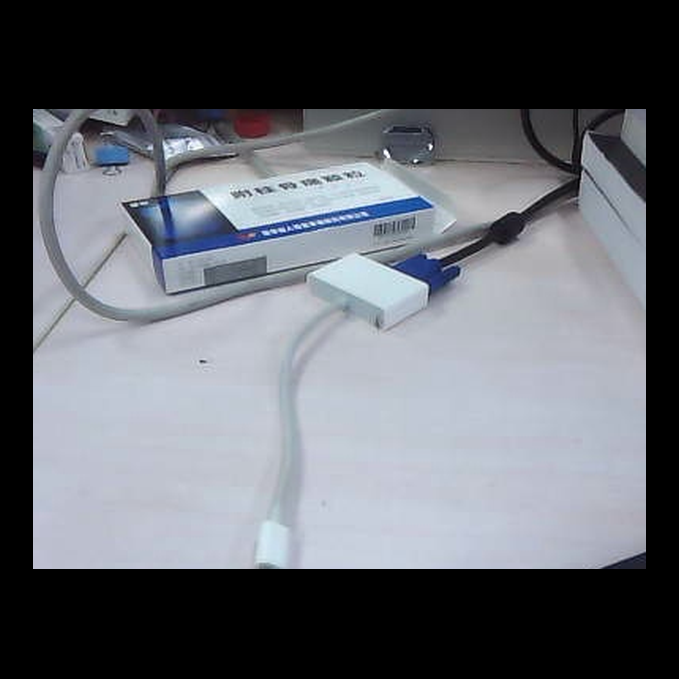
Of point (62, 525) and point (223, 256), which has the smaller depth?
point (62, 525)
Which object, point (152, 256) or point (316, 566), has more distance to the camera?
point (152, 256)
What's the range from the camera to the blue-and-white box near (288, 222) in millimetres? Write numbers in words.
four hundred fifty-one millimetres
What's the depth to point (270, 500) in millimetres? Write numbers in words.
two hundred eighty-three millimetres
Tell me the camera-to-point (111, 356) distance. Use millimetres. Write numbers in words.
three hundred sixty-five millimetres
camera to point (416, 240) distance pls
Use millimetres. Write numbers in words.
four hundred seventy-nine millimetres
